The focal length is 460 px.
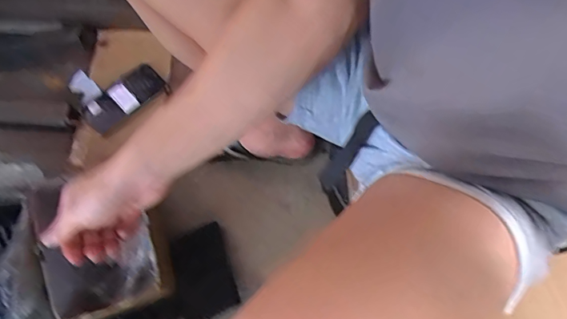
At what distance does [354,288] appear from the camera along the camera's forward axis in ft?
0.936

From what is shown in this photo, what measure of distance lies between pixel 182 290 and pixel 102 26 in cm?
50.4

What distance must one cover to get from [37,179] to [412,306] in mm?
625

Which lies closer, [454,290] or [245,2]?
[454,290]

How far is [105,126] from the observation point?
0.818 metres

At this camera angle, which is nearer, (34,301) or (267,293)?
(267,293)

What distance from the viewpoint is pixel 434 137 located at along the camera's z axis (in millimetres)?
383

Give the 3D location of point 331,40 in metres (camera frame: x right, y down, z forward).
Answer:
(0.043, -0.104, 0.405)

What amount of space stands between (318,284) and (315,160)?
485mm

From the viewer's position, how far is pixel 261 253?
0.725 metres

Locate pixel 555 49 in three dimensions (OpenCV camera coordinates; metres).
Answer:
(0.161, -0.065, 0.267)

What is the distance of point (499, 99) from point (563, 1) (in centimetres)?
8.1

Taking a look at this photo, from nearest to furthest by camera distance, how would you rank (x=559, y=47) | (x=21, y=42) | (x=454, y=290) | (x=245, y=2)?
(x=559, y=47), (x=454, y=290), (x=245, y=2), (x=21, y=42)

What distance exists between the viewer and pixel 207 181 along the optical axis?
0.705 metres

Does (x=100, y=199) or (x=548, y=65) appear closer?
(x=548, y=65)

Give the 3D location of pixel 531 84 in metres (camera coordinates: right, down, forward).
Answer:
(0.160, -0.048, 0.292)

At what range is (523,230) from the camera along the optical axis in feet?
1.251

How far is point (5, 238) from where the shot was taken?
787 mm

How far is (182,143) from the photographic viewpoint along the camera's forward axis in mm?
442

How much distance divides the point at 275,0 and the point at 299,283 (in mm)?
242

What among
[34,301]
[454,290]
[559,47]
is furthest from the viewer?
[34,301]

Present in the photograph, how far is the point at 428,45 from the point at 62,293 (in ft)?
1.862

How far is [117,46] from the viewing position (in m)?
0.840
